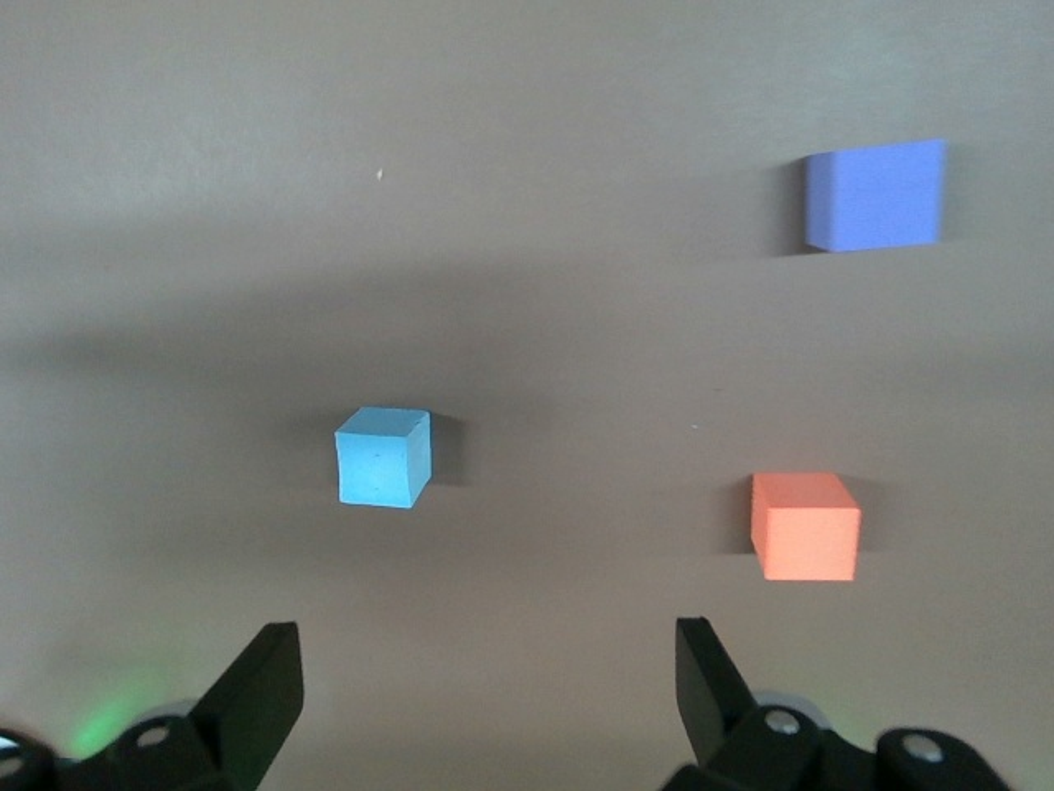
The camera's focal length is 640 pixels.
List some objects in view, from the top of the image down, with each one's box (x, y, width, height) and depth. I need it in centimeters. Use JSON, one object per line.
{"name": "light blue cube", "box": [805, 140, 142, 112], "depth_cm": 37.8}
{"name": "light blue cube", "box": [336, 407, 95, 102], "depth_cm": 48.2}
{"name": "orange cube", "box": [751, 473, 110, 107], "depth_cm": 45.8}

